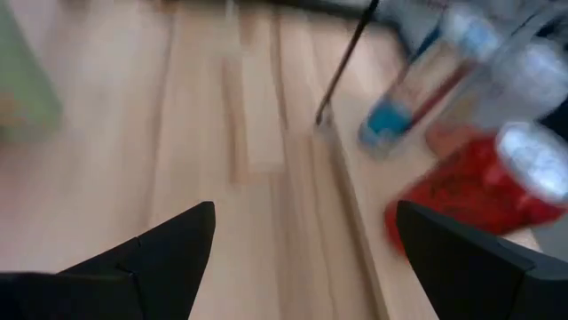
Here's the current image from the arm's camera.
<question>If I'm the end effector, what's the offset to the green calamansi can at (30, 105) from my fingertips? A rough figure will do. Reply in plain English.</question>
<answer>You'd move 21 cm left, 2 cm up and 13 cm forward.</answer>
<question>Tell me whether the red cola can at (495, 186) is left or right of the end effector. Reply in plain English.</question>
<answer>My answer: right.</answer>
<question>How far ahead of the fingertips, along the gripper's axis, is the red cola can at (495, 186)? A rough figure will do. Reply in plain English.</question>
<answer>That'd be 6 cm.</answer>
